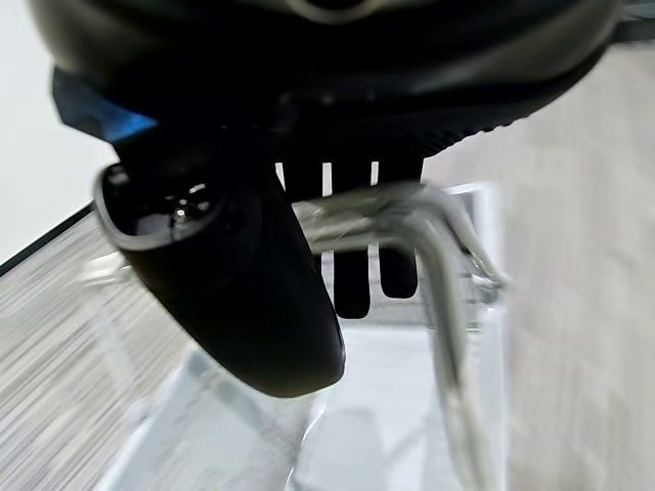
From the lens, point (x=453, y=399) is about 21.5 cm away.
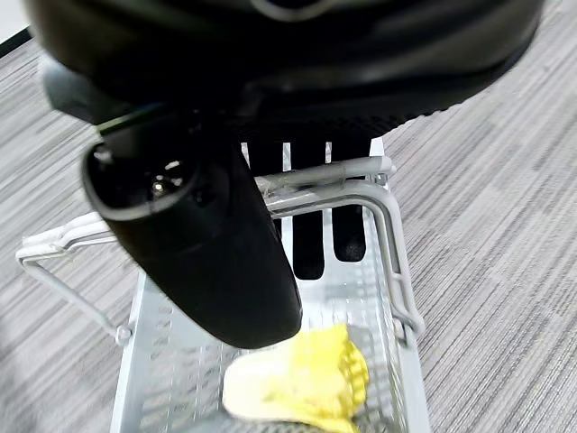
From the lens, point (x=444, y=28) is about 4.3 cm away.
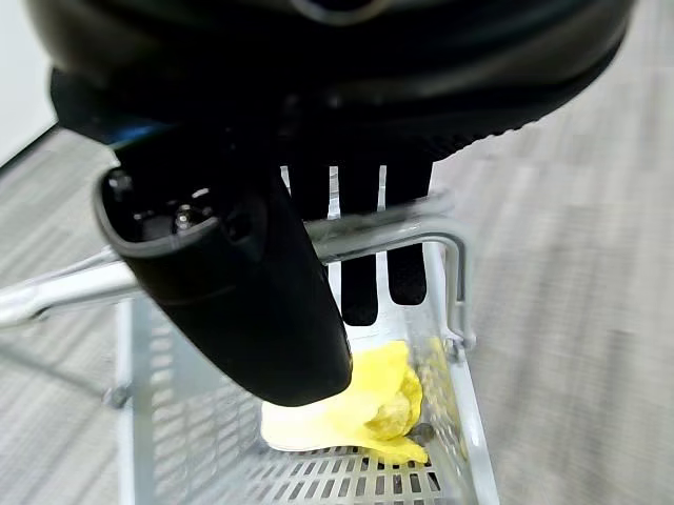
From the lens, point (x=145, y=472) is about 23.4 cm away.
